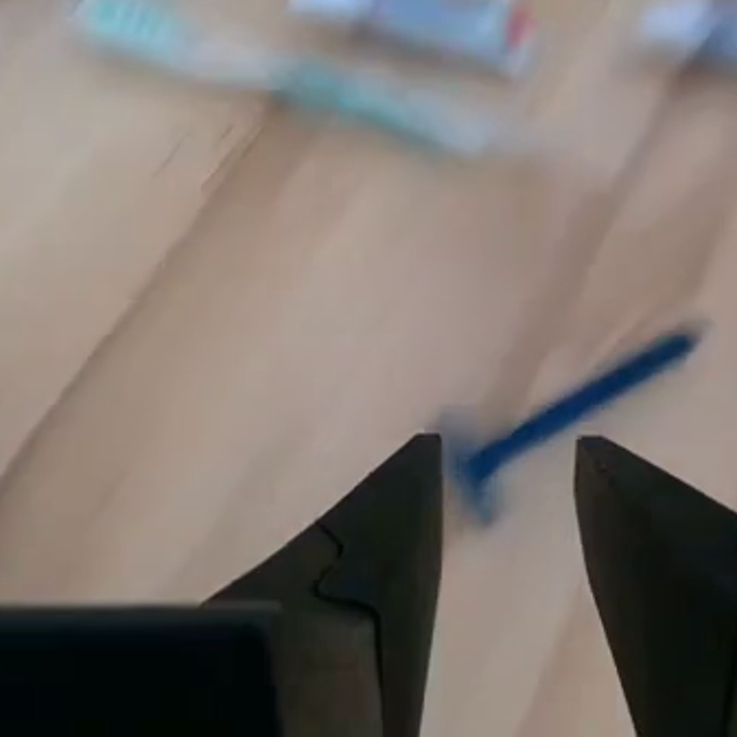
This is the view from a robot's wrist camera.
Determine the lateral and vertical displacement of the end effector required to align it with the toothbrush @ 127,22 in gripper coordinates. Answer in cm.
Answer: left: 13, up: 8
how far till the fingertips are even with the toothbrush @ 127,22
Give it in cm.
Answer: 19
